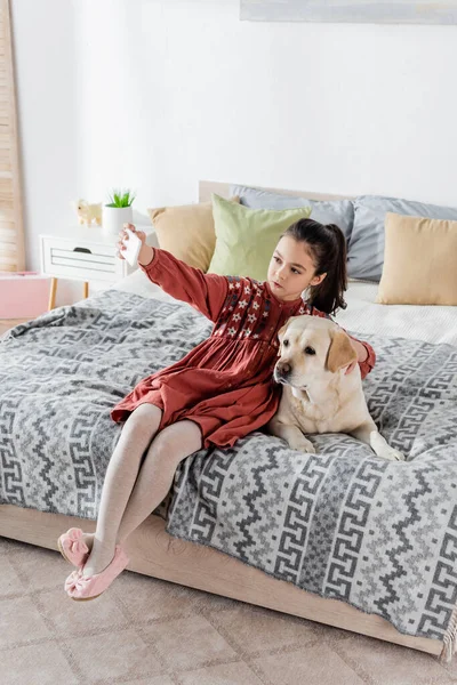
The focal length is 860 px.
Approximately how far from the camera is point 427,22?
3334mm

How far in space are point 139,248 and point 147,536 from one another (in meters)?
0.70

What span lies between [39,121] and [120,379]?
83.3 inches

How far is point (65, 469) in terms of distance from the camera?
6.93ft

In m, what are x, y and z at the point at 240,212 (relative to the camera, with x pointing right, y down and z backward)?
(0.05, -0.51, -3.34)

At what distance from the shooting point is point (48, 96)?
4.04 meters

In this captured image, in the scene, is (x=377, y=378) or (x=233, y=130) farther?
(x=233, y=130)

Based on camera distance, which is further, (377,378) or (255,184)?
(255,184)

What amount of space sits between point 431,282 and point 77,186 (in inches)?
73.5

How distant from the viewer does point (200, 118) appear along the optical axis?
12.6ft

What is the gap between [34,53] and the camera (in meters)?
3.98

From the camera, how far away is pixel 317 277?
2254 millimetres

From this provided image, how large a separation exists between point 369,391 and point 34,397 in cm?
93

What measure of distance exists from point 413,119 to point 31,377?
195 cm

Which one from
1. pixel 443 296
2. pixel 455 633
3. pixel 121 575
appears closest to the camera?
pixel 455 633

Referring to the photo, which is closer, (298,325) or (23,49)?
(298,325)

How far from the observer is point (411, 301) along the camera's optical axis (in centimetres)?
318

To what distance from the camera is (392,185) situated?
358 centimetres

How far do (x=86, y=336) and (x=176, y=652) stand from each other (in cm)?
116

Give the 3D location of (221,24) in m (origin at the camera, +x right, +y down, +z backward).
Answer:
(-0.03, -1.37, -3.68)

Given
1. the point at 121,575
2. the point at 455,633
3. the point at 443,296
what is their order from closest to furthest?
the point at 455,633, the point at 121,575, the point at 443,296

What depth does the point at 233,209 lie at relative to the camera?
3.36 meters

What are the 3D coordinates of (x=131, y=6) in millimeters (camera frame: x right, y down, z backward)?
(-428, -1491, -3789)
